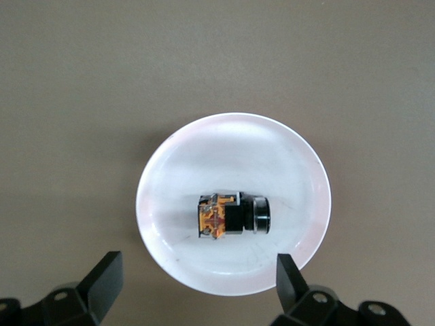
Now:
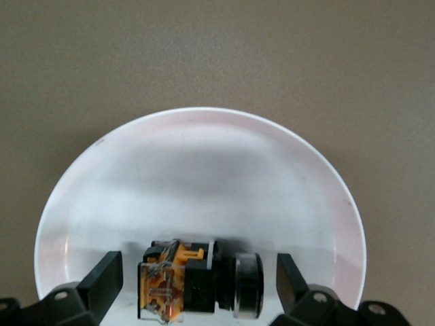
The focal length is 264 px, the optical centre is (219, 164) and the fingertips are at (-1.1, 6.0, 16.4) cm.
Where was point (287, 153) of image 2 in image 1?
[280, 136]
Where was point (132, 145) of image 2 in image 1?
[186, 138]
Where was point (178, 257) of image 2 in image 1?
[219, 201]
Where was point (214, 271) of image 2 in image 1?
[241, 206]
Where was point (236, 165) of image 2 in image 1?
[249, 145]
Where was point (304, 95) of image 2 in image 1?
[289, 99]
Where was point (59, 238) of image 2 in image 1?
[146, 197]
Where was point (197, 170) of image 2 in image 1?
[225, 150]
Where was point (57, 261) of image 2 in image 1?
[145, 210]
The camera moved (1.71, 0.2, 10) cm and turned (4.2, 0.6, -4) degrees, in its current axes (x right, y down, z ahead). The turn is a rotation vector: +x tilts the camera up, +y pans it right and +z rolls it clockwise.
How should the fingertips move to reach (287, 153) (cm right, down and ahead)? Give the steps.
Match in image 1: (280, 136)
Lens distortion: small
With the camera's turn undone = (280, 136) rotated by (-4.2, -0.6, 4) degrees = (278, 160)
Shift in x = 278 − 287 = -9 px, too small to triangulate
Depth ≈ 14.9 cm
Right of the camera = (x − centre x) × depth / focal length = (287 − 219) × 14.9 / 264 = 3.8 cm
Down from the camera = (y − centre y) × depth / focal length = (153 − 164) × 14.9 / 264 = -0.6 cm
Offset = (right, down, depth) − fingertips = (3.8, -0.6, 14.9) − (-1.1, 6.0, 16.4) = (4.9, -6.6, -1.5) cm
Between the fingers? no
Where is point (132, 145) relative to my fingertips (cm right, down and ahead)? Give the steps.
Match in image 1: (186, 138)
Lens distortion: small
With the camera's turn undone = (186, 138) rotated by (-4.2, -0.6, 4) degrees = (185, 155)
Shift in x = 185 − 132 = 53 px
Pixels from centre = 185 − 219 = -34 px
Depth = (focal length × move right − pixels from centre × move ahead) / shift = (264 × 1.71 − (-34) × 10) / 53 = (451.44 − (-340)) / 53 = 791.44 / 53 = 14.9 cm
Right of the camera = (x − centre x) × depth / focal length = (132 − 219) × 14.9 / 264 = -4.9 cm
Down from the camera = (y − centre y) × depth / focal length = (145 − 164) × 14.9 / 264 = -1.1 cm
Offset = (right, down, depth) − fingertips = (-4.9, -1.1, 14.9) − (-1.1, 6.0, 16.4) = (-3.8, -7.1, -1.5) cm
Between the fingers? no
